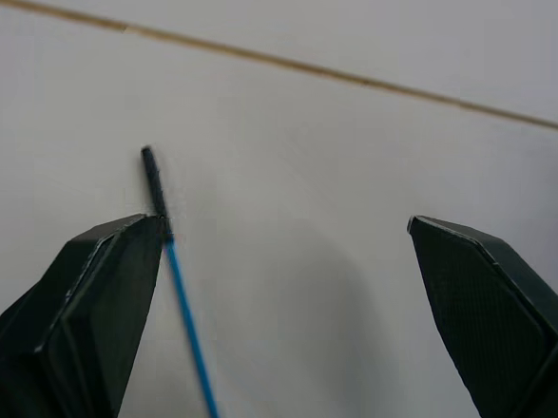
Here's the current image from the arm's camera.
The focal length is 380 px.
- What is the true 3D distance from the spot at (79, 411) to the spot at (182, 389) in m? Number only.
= 0.043
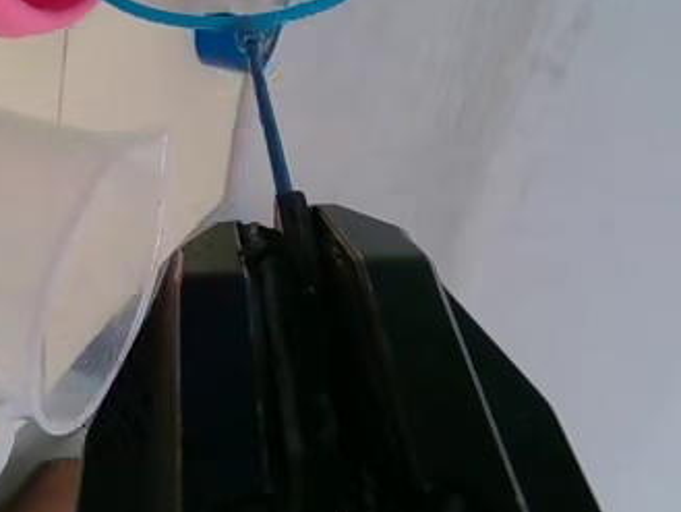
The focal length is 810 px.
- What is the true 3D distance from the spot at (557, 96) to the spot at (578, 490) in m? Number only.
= 0.728
